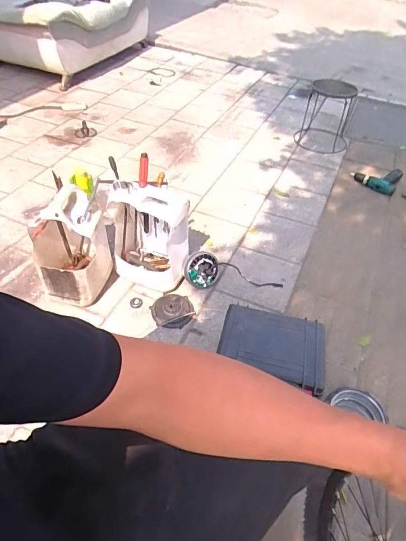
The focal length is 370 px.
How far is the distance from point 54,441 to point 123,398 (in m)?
0.20

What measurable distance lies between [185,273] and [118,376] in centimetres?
89.2

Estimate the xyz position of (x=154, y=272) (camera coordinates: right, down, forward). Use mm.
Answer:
(-154, 6, 1181)

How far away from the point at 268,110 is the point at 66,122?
1.16m

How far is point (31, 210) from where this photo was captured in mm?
1455

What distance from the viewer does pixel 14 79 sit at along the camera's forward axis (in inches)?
86.66

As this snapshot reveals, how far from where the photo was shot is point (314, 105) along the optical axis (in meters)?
1.99

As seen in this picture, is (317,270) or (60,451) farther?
(317,270)

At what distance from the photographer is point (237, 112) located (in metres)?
2.13

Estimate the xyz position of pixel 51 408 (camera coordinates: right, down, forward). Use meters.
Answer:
(-0.114, 0.104, 0.280)

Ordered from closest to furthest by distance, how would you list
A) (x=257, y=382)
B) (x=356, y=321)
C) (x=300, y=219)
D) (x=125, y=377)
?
(x=125, y=377) → (x=257, y=382) → (x=356, y=321) → (x=300, y=219)

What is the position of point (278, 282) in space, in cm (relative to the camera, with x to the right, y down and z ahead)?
(25.8, 4.1, 126.4)

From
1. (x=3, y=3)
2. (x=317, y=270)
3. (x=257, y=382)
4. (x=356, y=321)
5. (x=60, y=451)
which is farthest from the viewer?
(x=3, y=3)

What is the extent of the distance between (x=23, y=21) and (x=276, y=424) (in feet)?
7.58

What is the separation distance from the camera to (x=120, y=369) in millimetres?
320

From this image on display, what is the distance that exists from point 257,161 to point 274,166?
0.09 meters

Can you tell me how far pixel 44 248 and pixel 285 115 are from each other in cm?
163.1

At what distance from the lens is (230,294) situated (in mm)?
1224

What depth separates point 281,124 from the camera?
2.08m

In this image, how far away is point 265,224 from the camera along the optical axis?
147.5 centimetres

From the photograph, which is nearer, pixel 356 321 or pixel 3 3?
pixel 356 321

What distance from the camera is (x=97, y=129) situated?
1952 millimetres

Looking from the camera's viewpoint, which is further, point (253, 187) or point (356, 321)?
point (253, 187)
